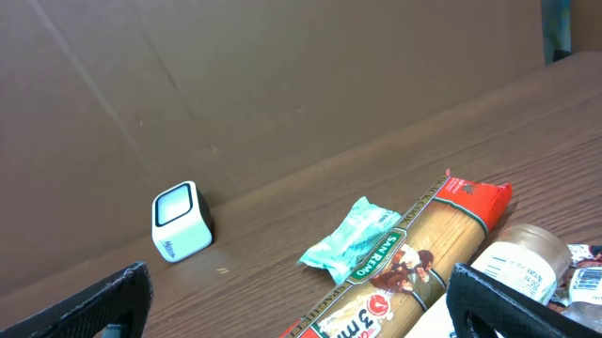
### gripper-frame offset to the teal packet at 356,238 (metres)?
right by 0.066, down by 0.153, forward by 0.220

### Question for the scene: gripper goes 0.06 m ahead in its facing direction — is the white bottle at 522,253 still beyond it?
yes

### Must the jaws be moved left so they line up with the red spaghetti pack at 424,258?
no

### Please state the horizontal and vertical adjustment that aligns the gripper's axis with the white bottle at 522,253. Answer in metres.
right by 0.169, down by 0.083

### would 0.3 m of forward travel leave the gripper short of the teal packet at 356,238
no

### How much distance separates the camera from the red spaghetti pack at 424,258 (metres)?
0.273

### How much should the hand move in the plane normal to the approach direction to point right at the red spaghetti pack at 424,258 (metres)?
right by 0.113, down by 0.117

